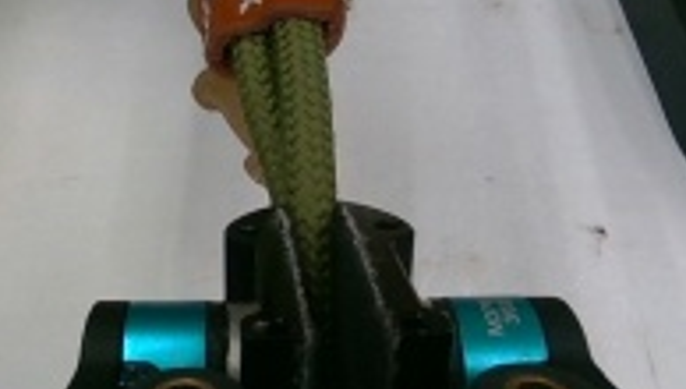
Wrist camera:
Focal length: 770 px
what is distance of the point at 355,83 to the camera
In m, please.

~0.332 m

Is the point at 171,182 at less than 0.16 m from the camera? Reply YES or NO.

NO

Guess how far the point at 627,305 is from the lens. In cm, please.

~28.3 cm

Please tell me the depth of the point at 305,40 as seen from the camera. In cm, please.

~9.5 cm

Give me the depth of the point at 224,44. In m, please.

~0.099 m

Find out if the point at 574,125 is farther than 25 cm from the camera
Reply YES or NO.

YES

